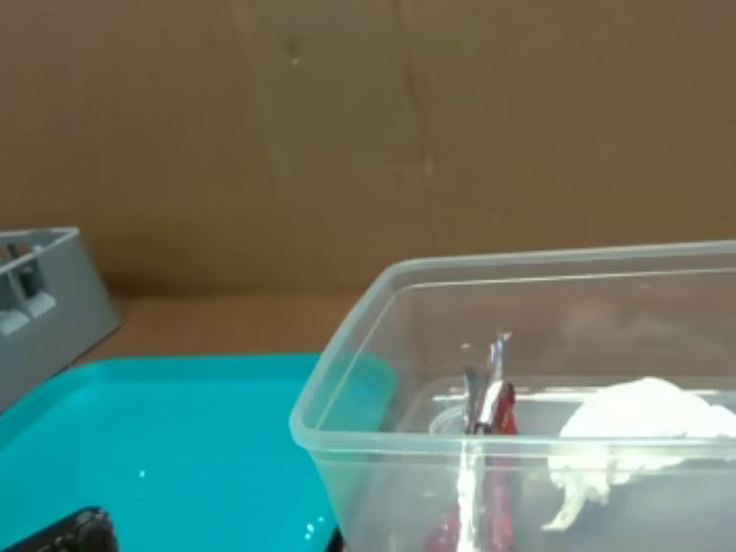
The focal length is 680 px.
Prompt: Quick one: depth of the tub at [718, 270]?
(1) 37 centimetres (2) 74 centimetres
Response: (1)

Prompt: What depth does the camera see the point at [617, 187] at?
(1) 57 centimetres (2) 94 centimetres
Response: (1)

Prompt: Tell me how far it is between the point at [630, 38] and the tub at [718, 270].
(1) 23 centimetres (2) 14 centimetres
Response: (1)

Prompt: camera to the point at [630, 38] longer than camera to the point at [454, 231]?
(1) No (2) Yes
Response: (1)

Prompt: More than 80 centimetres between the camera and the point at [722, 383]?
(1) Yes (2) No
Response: (2)

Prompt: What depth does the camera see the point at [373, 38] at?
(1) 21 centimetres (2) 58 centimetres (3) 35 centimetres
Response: (2)

